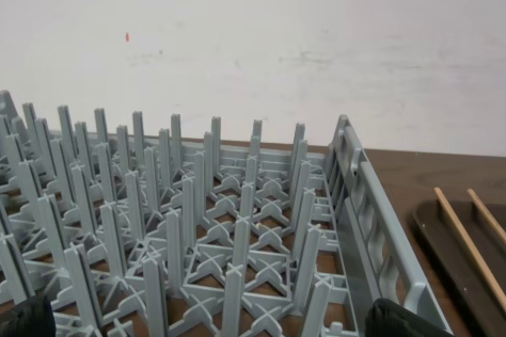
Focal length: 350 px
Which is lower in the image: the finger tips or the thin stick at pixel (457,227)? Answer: The finger tips
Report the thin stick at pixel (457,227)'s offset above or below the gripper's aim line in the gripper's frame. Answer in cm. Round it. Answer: 13 centimeters down
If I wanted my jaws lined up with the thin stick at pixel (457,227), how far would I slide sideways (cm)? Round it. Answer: 27 centimeters to the right
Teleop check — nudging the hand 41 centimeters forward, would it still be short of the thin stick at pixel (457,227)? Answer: No
